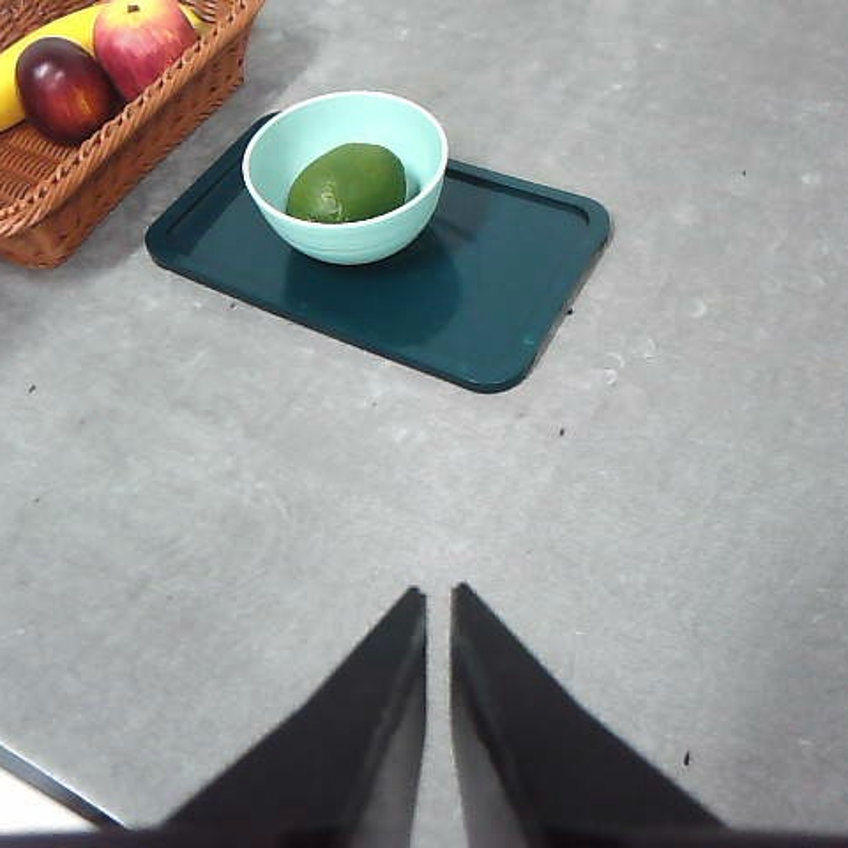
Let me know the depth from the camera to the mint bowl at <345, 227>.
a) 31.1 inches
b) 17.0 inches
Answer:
b
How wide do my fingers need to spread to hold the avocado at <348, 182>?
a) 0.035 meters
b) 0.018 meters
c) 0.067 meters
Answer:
c
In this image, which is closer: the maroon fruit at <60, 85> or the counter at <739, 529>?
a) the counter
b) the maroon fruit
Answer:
a
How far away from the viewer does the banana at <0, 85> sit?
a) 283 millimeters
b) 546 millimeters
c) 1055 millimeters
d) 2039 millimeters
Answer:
b
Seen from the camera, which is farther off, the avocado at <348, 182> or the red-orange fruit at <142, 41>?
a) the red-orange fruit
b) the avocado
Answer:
a
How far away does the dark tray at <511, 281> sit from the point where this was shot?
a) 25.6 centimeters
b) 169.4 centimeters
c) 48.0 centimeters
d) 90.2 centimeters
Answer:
c
